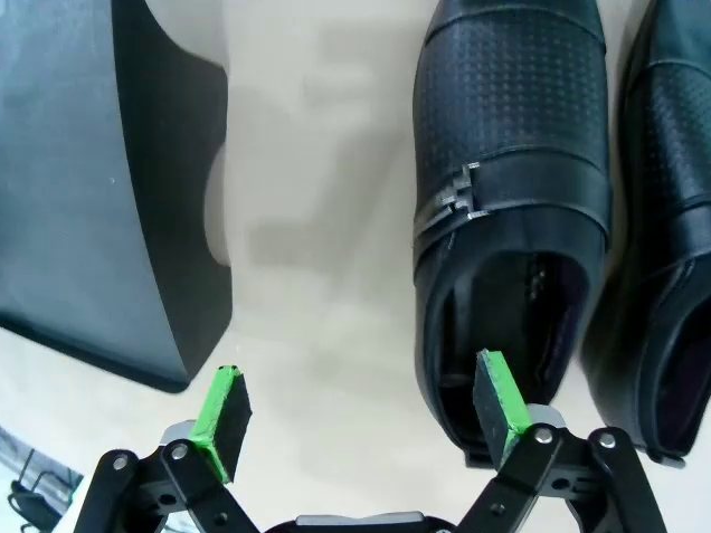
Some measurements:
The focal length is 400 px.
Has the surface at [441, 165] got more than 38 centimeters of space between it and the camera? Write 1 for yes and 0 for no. 0
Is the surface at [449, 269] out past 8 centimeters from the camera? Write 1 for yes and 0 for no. 1
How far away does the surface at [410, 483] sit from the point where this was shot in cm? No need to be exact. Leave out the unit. 31
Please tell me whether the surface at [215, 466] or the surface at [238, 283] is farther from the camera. surface at [238, 283]
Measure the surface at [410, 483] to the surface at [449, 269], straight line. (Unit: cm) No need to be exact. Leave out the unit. 24
